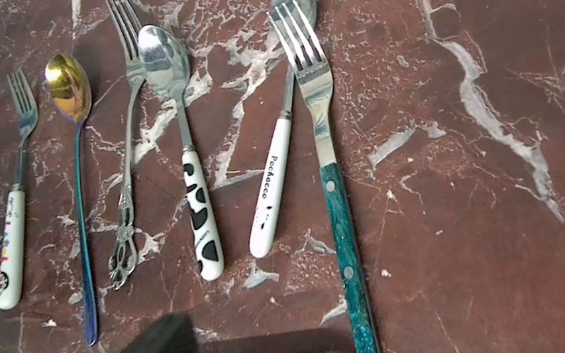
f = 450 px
Could you estimate how far the point at (46, 155) is from the camera? [millimeters] Roughly is fine. Digits only.
Answer: 438
What's the distance to the point at (362, 340) from the camera position? [millimeters] Roughly is fine. Digits only.
Answer: 256
Please give distance of the point at (119, 106) from the point at (63, 294). [millimeters] Roughly is fine. Digits only.
Answer: 132
Find the distance between the point at (301, 301) and the camera. [millimeters] Roughly is fine. Digits only.
Answer: 289
The point at (340, 155) is how far from the camera? [millimeters] Roughly is fine. Digits only.
Answer: 283
From the camera's point of view, is the point at (119, 106) more than 200 mm away?
Answer: Yes
What's the distance to the point at (521, 34) from the camera position? [millimeters] Roughly is fine. Digits only.
Answer: 222
how far away is the point at (63, 294) from the camera in this shot
[millimeters] Roughly is fine. Digits only.
Answer: 402
